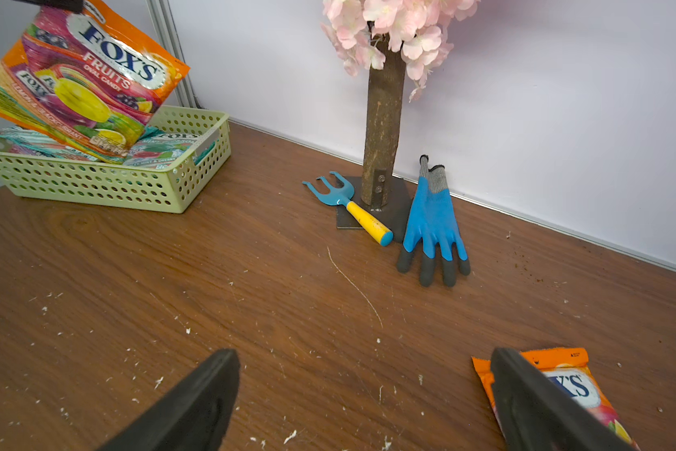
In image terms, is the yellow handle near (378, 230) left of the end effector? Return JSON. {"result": false}
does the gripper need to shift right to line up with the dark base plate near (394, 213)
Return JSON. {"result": true}
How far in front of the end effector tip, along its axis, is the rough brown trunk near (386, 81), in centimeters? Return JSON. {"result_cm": 33.5}
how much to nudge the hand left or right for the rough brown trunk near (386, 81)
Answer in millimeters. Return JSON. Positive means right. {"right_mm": 40}
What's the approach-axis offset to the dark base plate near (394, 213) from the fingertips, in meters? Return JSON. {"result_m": 0.377}
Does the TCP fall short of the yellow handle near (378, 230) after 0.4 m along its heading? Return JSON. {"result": false}
